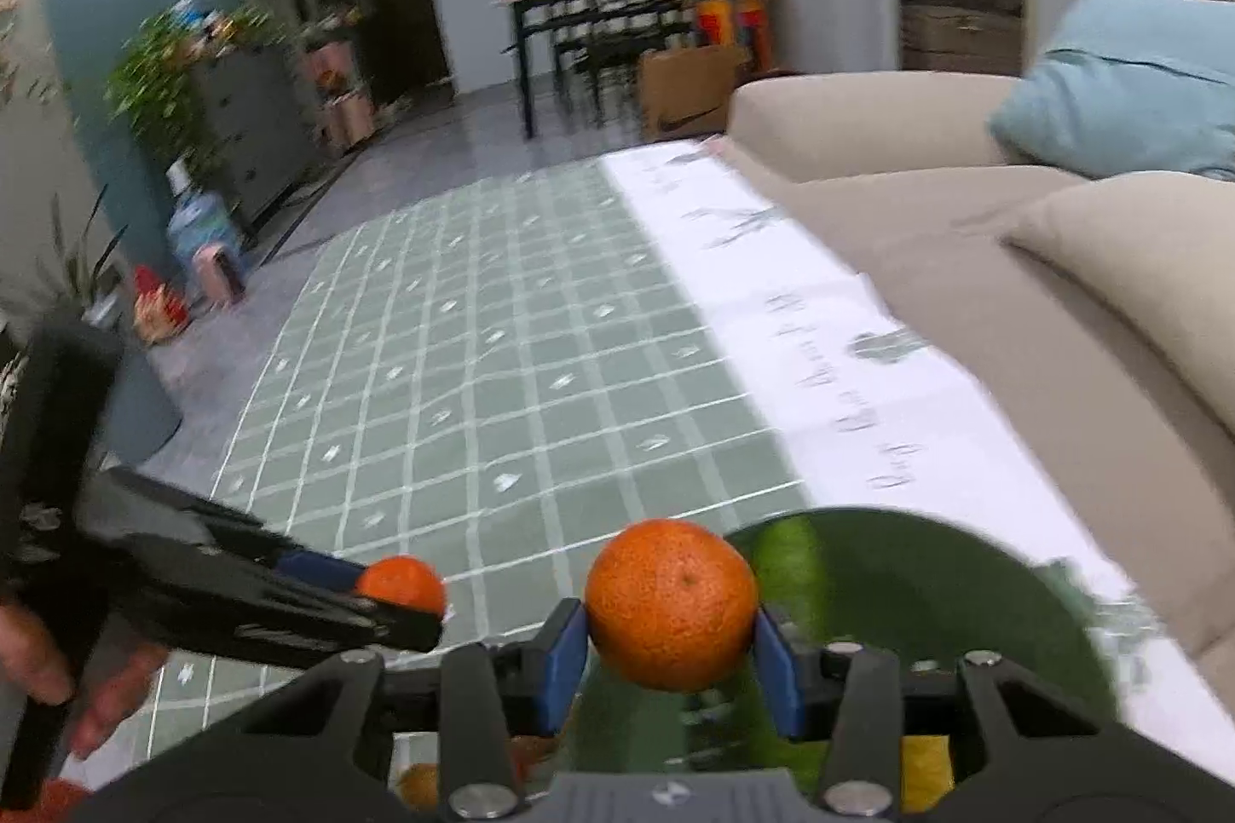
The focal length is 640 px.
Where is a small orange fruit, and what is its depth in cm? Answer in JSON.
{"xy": [670, 596], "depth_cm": 13.9}
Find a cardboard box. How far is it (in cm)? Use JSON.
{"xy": [683, 84], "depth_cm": 222.9}
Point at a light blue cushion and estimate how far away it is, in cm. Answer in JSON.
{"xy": [1143, 81], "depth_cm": 60.0}
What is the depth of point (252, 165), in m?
2.368
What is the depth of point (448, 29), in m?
3.754
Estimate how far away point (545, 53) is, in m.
3.410
